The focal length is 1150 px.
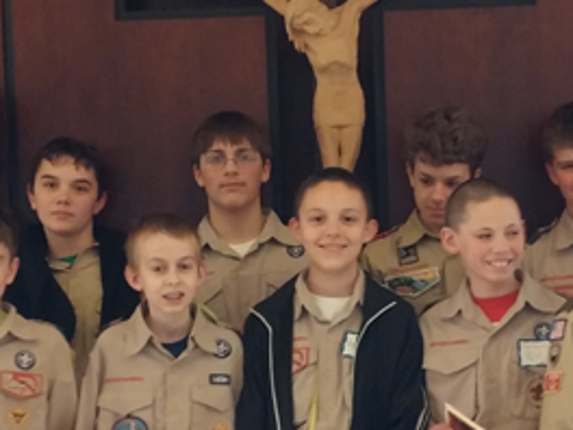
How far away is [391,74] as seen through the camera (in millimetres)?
3410

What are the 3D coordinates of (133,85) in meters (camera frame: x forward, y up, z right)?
(3.37, 0.38, -0.45)

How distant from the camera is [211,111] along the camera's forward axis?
3377 mm

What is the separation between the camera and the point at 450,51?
134 inches

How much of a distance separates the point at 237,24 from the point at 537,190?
3.26 ft

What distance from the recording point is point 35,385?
258cm

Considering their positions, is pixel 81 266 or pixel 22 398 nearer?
pixel 22 398

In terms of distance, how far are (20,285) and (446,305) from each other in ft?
3.50

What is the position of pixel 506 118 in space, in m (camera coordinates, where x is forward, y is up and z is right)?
(3.41, 0.28, 0.63)

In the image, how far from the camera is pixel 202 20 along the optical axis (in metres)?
3.39

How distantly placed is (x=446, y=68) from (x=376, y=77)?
0.20m

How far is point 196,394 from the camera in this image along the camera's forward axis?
102 inches

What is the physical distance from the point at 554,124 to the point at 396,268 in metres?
0.57

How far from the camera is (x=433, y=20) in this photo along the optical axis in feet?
11.2

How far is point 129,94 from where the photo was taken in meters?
3.37

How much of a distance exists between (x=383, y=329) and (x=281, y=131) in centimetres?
102

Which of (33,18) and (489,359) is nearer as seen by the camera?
(489,359)

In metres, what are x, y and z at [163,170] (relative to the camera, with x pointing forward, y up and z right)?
(3.38, 0.13, -0.36)

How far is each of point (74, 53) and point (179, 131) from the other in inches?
14.9

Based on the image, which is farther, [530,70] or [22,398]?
[530,70]

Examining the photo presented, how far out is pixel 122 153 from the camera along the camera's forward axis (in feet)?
11.1
